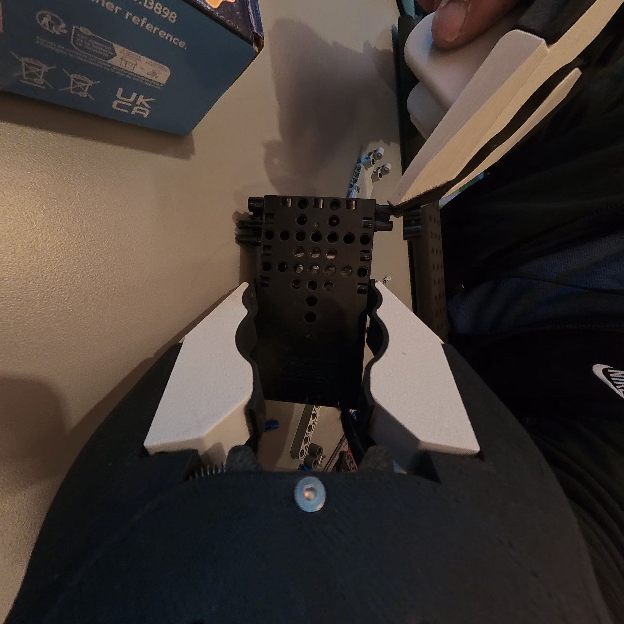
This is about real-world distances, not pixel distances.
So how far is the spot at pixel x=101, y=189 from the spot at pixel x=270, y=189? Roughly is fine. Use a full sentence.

Measured point to point, the spot at pixel x=101, y=189 and the spot at pixel x=270, y=189 are 9 centimetres apart.

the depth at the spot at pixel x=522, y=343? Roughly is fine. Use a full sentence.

The camera sees the spot at pixel x=522, y=343 at a depth of 36 centimetres.

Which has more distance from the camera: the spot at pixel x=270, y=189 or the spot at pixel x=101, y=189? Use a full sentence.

Comparing the spot at pixel x=101, y=189 with the spot at pixel x=270, y=189, the object at greater depth is the spot at pixel x=270, y=189.

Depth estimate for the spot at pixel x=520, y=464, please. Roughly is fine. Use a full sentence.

The image puts the spot at pixel x=520, y=464 at a depth of 6 centimetres.

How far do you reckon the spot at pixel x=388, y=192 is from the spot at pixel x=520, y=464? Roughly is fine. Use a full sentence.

Taking depth into account, the spot at pixel x=388, y=192 and the spot at pixel x=520, y=464 are 30 centimetres apart.

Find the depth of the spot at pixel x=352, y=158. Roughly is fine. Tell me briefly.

The spot at pixel x=352, y=158 sits 24 centimetres from the camera.

